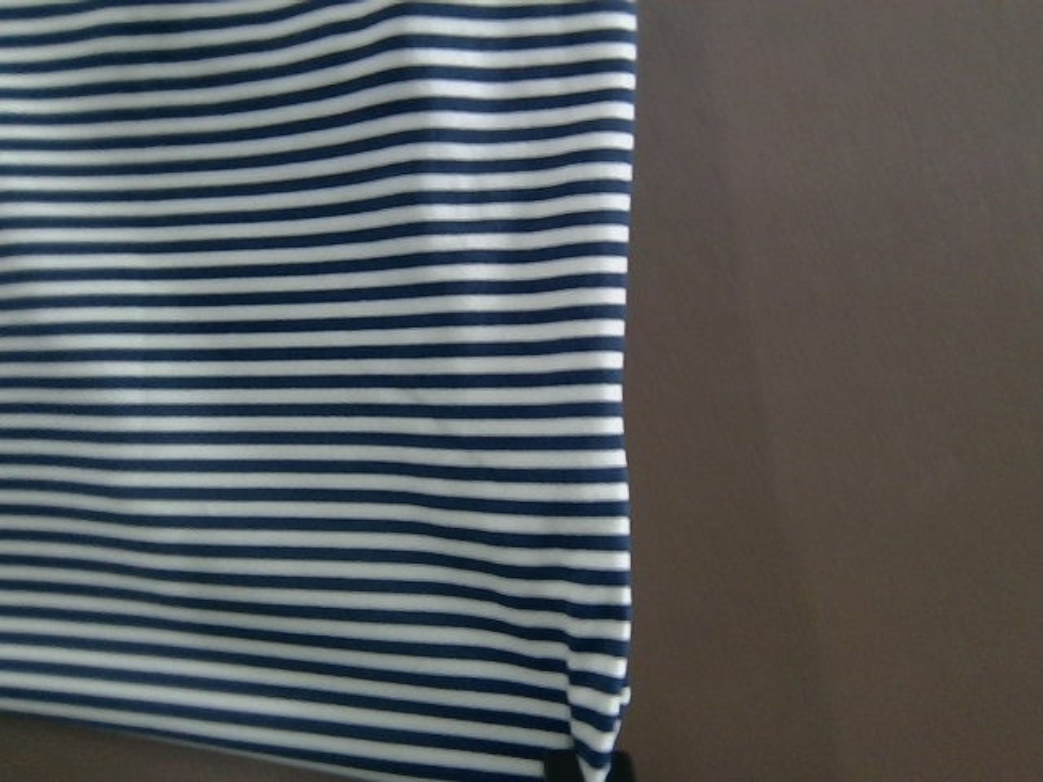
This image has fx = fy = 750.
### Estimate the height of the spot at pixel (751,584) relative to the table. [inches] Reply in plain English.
It's 0.0 inches up.

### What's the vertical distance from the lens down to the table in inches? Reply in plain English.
The camera is at 7.2 inches.

